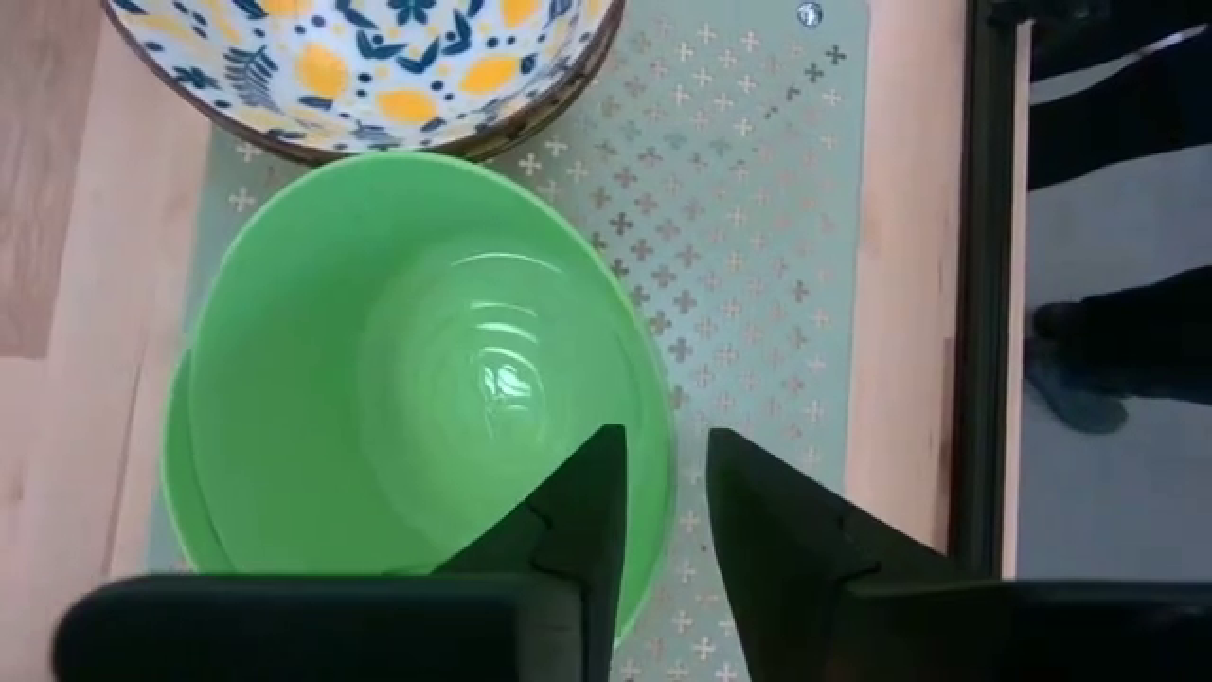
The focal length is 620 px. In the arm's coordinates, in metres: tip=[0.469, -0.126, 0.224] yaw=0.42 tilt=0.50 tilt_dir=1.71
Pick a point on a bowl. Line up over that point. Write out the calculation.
Bowl: pixel (468, 72)
Spot straight below the gripper: (561, 433)
Gap right in the image ≈ -0.042 m
Gap up in the image ≈ 0.107 m
Image right, in the arm's axes = (cos(yaw), sin(yaw)) = (cos(0.42), sin(0.42)) = (0.913, 0.408)
Image up, in the arm's axes = (-sin(yaw), cos(yaw)) = (-0.408, 0.913)
Move = gap right · image right + gap up · image up = -0.042 · (0.913, 0.408) + 0.107 · (-0.408, 0.913) = (-0.082, 0.081) m
Goal = tip + move = (0.469, -0.126) + (-0.082, 0.081) = (0.387, -0.045) m
Distance to move = √((-0.082)² + 0.081²) = 0.115 m
Lined up to begin with (within 0.02 m)? 0.115 ≥ 0.02, so no
